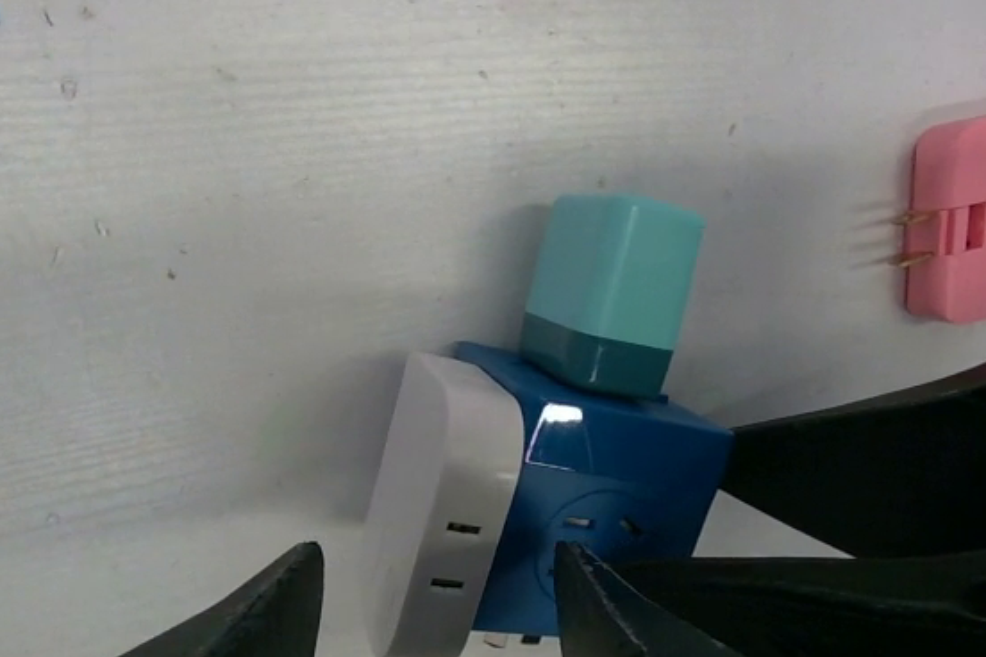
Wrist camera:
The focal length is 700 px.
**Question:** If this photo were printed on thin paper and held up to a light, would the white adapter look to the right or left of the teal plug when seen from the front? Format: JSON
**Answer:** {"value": "left"}

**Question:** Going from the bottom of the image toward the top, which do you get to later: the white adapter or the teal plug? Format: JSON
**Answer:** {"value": "the teal plug"}

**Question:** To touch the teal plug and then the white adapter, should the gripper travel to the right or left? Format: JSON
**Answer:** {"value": "left"}

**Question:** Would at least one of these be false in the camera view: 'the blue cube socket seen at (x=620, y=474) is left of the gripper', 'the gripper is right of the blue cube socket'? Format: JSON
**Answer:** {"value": "yes"}

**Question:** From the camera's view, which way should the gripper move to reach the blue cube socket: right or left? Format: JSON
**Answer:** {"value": "right"}

